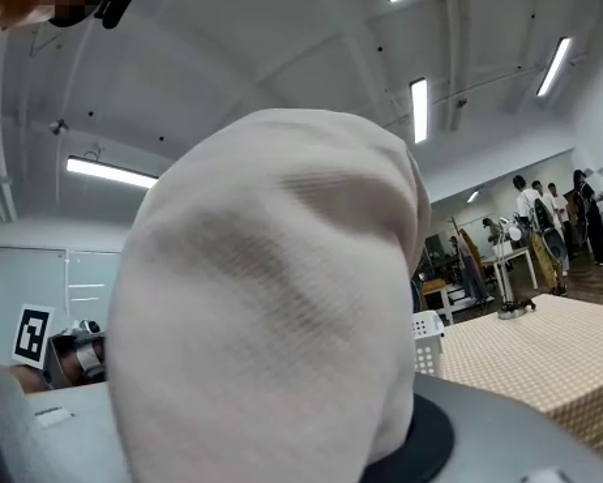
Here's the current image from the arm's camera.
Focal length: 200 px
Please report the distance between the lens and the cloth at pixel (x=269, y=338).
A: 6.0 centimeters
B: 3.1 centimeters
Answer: A: 6.0 centimeters
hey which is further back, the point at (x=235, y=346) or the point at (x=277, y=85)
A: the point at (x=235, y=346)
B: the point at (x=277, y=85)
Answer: B: the point at (x=277, y=85)
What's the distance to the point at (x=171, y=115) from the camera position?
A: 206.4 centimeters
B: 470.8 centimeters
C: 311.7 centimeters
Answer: A: 206.4 centimeters
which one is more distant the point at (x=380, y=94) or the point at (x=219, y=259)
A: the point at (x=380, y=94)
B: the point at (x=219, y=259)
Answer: A: the point at (x=380, y=94)
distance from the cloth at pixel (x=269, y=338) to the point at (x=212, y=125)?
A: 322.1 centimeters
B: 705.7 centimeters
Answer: A: 322.1 centimeters
